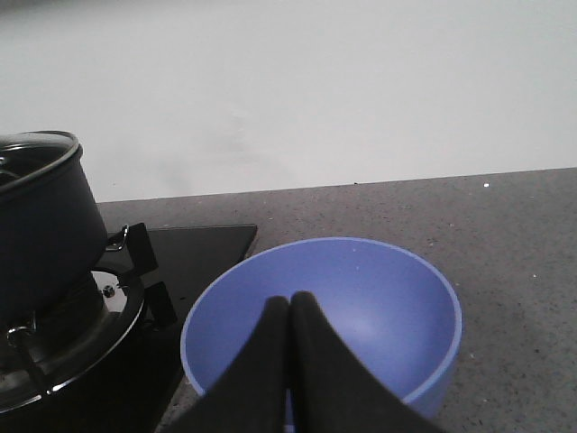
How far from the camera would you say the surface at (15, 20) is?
~56.0 cm
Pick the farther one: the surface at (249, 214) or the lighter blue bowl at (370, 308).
the surface at (249, 214)
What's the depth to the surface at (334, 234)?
~45.3 cm
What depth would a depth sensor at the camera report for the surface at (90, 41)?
~55.3 cm
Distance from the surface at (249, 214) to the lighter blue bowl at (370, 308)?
~25.1 cm
